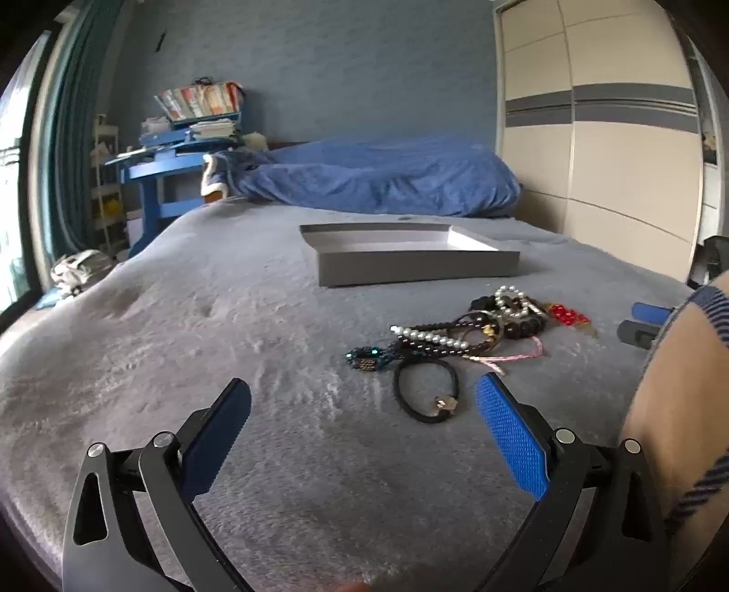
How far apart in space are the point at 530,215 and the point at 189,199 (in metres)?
2.417

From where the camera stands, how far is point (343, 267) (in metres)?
0.288

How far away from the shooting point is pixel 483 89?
1.626 m

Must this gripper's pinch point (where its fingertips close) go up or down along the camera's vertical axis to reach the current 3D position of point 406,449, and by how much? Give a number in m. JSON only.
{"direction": "down", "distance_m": 0.033}

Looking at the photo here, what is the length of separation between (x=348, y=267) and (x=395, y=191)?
91.7cm

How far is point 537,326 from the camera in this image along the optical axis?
0.723 ft

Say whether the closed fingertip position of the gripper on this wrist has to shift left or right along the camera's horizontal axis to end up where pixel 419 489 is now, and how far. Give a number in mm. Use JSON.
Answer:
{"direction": "right", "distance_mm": 22}

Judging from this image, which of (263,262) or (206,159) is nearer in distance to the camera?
(263,262)

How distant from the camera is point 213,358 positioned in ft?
0.550

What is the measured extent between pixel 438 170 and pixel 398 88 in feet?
3.321

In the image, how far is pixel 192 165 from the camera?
3.883 feet

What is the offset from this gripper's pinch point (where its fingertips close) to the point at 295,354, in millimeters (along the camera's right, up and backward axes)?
(-47, -1, -52)

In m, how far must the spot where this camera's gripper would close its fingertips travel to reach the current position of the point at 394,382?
0.036

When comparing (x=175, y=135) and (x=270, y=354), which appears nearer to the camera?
(x=270, y=354)

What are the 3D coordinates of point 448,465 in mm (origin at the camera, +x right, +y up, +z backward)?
(37, -72, -105)

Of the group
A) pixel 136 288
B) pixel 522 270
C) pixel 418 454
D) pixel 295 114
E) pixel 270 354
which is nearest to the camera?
pixel 418 454

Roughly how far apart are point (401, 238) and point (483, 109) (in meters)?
2.057

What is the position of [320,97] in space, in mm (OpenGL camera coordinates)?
(-304, 1376, -1520)

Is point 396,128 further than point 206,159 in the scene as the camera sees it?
Yes

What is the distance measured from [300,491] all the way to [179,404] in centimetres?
8.7

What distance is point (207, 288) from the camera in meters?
0.276

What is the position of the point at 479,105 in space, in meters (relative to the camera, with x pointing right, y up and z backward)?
(0.902, 1.543, -1.691)

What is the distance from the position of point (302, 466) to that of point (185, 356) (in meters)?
0.120

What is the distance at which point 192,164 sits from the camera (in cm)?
117.5

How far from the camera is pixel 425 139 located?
4.329 feet

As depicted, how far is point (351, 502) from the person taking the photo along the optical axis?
0.288 feet

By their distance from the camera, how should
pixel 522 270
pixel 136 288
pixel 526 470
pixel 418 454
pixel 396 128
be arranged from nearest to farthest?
pixel 526 470 < pixel 418 454 < pixel 136 288 < pixel 522 270 < pixel 396 128
